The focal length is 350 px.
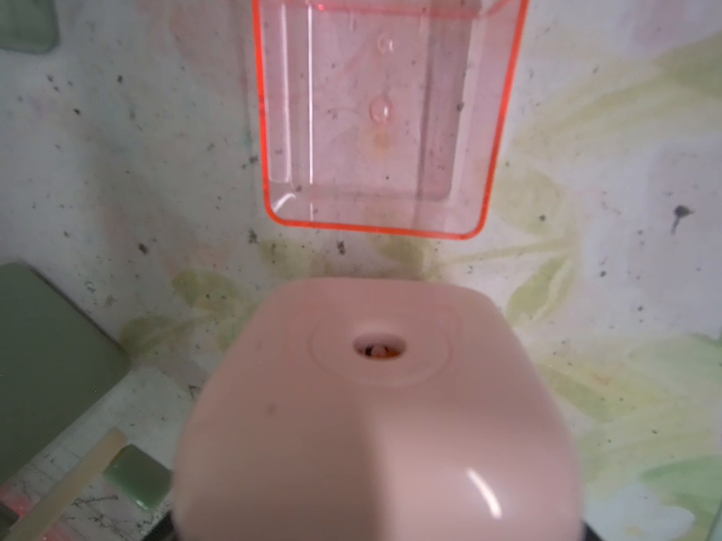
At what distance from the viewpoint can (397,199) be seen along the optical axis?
4.17 inches

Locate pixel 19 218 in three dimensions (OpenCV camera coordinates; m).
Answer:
(-0.113, -0.016, 0.118)

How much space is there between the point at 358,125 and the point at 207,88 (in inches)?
1.74

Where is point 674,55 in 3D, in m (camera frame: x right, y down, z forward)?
(0.083, -0.053, 0.089)

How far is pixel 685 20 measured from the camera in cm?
8.7

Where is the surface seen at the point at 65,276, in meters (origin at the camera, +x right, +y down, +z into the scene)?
(-0.102, 0.002, 0.123)

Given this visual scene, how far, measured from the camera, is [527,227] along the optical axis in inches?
4.15

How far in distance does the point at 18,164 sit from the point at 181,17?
0.070 meters

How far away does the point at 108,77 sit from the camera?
0.102 metres

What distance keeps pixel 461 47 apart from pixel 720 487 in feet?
0.585

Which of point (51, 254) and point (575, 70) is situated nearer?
point (575, 70)

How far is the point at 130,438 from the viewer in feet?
0.467

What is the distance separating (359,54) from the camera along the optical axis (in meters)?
0.095

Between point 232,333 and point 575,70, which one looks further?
point 232,333

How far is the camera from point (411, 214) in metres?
0.107

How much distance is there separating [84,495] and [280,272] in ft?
0.449

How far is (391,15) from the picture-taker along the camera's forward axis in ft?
0.302

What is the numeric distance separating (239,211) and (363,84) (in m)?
0.052

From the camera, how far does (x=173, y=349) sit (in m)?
0.128

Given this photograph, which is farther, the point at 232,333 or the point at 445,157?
the point at 232,333
